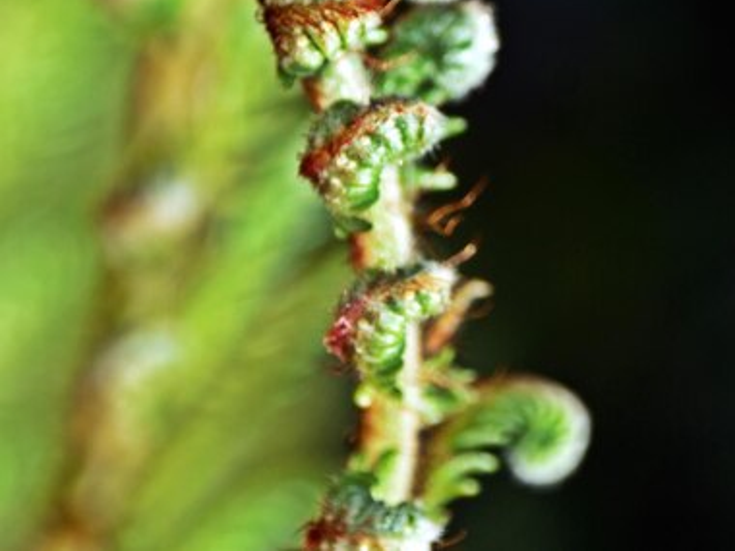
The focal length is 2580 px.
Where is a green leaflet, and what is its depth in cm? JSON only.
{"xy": [513, 432], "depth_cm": 29.6}
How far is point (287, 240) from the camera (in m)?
0.344
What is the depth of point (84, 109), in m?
0.360
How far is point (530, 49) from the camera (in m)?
0.372
